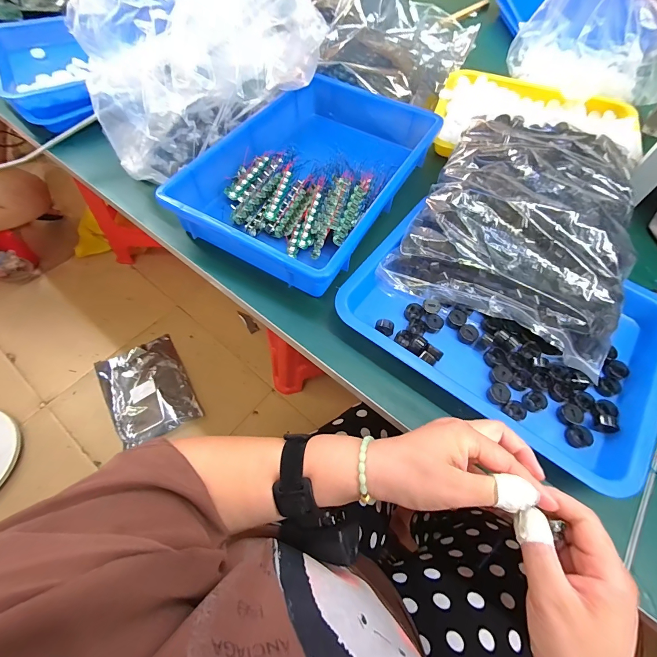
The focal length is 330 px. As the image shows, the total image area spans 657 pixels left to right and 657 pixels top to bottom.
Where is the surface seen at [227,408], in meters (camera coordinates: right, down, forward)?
(-0.332, 0.264, 1.106)

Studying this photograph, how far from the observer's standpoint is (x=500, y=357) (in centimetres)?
37.8

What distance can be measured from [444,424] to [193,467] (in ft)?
0.708

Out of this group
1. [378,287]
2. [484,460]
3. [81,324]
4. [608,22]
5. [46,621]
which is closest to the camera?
[46,621]

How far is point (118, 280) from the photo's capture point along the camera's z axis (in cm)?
129.0

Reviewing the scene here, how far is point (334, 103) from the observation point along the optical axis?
57.6 cm

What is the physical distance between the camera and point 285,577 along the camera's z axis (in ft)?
0.805

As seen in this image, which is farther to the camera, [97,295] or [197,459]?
[97,295]

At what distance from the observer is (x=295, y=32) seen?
434mm

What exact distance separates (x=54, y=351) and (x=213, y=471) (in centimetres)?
118.8

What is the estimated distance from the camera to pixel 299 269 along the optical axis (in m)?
0.359

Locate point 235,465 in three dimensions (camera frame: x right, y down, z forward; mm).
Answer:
(-81, 119, 292)

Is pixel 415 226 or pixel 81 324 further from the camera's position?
pixel 81 324

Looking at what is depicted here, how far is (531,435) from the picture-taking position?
0.327 m

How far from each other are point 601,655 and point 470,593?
0.290 meters

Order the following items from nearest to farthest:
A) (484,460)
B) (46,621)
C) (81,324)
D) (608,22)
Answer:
(46,621) → (484,460) → (608,22) → (81,324)

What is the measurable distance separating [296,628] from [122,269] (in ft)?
4.606

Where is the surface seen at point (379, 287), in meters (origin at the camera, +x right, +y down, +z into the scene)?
(0.062, -0.050, 0.408)

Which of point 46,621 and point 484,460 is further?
point 484,460

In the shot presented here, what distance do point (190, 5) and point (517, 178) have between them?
46.2 centimetres

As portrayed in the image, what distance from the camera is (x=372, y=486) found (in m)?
0.260

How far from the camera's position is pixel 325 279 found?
361 mm

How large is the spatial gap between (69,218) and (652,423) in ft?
6.361
